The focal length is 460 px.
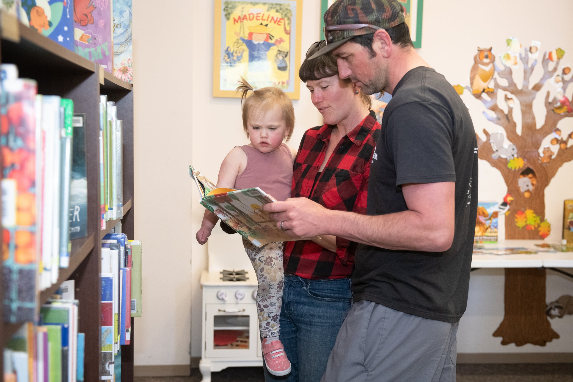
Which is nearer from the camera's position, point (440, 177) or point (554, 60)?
point (440, 177)

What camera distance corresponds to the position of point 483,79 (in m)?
3.28

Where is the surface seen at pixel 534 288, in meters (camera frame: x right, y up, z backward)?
(1.81, -0.71, -3.38)

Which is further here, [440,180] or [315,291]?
[315,291]

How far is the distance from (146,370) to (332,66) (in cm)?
250

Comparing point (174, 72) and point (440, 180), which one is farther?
point (174, 72)

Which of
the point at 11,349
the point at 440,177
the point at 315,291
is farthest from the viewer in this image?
the point at 315,291

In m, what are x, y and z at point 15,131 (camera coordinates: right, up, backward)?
(-0.37, 0.08, -0.63)

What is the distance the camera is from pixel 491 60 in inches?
129

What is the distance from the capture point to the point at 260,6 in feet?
9.97

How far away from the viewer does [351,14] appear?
4.07ft

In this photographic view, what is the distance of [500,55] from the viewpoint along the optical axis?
328 centimetres

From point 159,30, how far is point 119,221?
1.70 metres

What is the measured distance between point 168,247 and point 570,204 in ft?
9.24

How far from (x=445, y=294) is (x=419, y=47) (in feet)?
7.92

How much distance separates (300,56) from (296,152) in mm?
1391

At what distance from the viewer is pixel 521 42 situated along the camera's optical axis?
3.29 meters

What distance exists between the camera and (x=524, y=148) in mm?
3318

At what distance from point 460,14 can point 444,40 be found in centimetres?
21

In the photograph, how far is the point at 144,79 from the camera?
293 cm

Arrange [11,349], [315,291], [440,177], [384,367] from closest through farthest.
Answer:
[11,349], [440,177], [384,367], [315,291]

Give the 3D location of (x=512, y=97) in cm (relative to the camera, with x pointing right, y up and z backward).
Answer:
(161, 67, -330)

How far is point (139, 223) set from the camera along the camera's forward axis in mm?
3000
